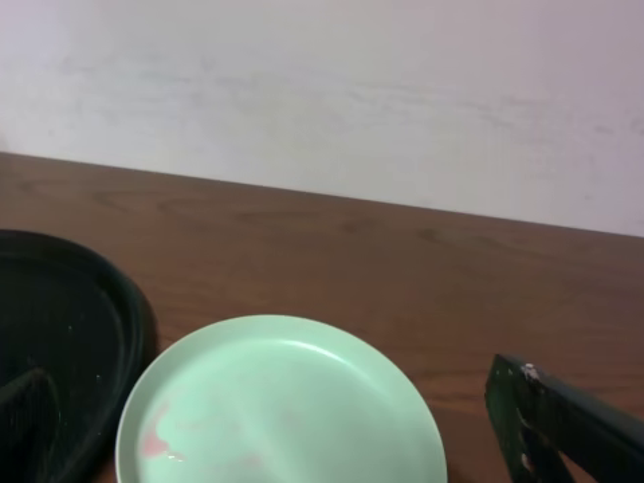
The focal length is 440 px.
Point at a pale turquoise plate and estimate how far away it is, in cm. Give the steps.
Location: (270, 401)
Endpoints: (129, 399), (421, 399)
Size in the image = 421 - 129 = 292 px
Actual size ≈ 18.4 cm
Distance = focal length · actual size / size in the image = 440 · 18.4 / 292 = 27.7 cm
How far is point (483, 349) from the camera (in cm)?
36.5
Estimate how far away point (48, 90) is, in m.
0.622
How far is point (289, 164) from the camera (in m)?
0.611
